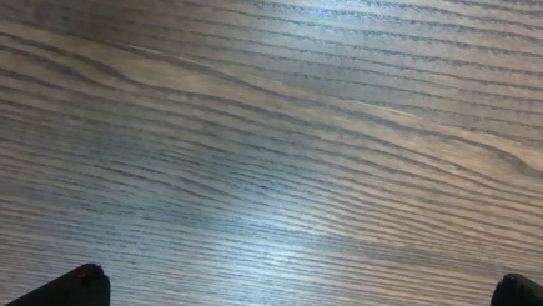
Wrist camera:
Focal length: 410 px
The estimated depth of point <428, 91> from the camera is 18.5 centimetres.
The camera is separated from point <351, 26> by 17.2 centimetres.
distance from point <351, 26> to point <45, 28> is roughly 12.4 centimetres
The camera's distance to point <283, 196> is greater than its distance to point <45, 28> by 3.5 centimetres.
From the viewpoint of this photo, point <539, 119> is 19.3 centimetres away.
